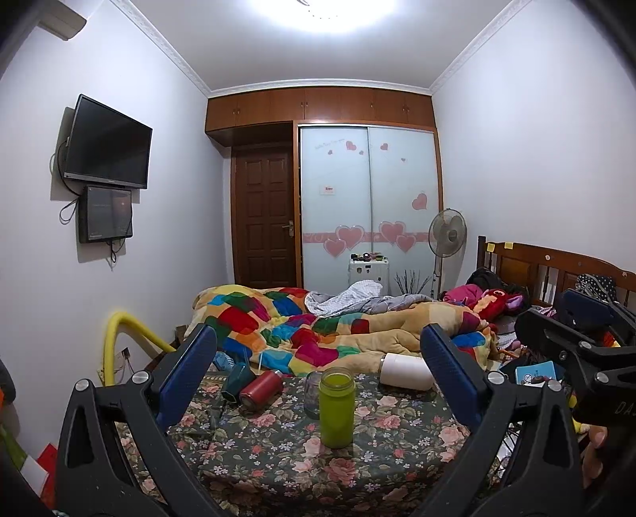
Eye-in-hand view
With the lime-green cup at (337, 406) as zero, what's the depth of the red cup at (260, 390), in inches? ~5.8 inches
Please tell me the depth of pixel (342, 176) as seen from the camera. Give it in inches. ~92.7 inches
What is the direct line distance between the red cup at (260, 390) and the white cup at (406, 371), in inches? ~13.4 inches
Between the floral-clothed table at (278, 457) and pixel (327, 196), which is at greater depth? Pixel (327, 196)
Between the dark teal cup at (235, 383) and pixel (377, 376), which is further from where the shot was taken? Pixel (377, 376)
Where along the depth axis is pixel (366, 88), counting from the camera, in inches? ~85.4 inches
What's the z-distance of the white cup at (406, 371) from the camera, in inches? ~19.9 inches
